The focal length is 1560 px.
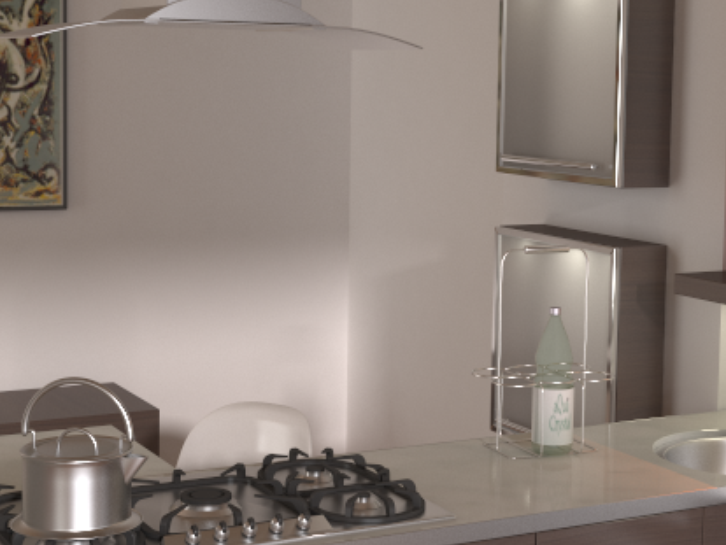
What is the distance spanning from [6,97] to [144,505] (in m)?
2.77

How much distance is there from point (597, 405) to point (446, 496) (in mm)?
1085

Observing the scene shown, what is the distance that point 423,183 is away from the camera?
5.49 metres

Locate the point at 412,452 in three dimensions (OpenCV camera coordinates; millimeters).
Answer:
(110, 392, 3398)

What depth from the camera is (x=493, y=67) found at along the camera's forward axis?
5.02 meters

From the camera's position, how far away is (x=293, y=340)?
19.7ft

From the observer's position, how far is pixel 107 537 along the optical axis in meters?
2.72

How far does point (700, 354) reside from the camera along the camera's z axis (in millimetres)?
3888

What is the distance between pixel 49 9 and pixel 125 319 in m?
1.13

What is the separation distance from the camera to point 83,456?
2.64 meters

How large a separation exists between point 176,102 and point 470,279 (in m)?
1.30

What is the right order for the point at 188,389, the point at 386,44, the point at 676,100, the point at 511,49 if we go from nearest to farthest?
1. the point at 386,44
2. the point at 676,100
3. the point at 511,49
4. the point at 188,389

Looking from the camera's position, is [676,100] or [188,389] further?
[188,389]

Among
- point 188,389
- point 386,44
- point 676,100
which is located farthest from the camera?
point 188,389

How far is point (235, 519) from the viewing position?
2786mm

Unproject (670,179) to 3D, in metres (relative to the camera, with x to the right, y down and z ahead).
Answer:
(0.79, -0.24, 3.97)

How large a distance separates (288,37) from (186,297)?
1039 mm

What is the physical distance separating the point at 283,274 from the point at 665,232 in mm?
2241

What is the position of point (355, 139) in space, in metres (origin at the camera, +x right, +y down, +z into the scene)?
(-0.03, -0.51, 5.97)

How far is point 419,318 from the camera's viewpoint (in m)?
5.56

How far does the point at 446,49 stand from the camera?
5.30 m

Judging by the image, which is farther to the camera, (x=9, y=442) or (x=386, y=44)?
(x=9, y=442)
